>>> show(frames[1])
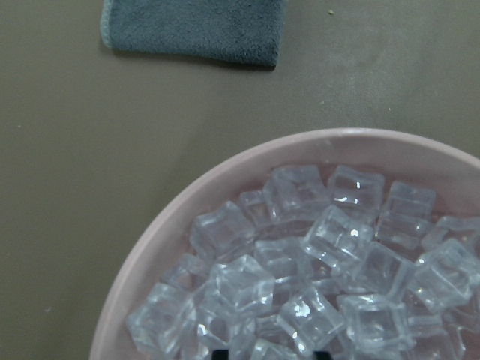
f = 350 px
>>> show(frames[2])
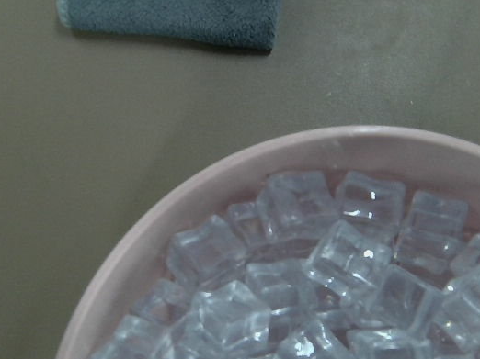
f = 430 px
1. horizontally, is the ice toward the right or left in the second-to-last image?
Right.
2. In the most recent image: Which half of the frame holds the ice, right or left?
Right.
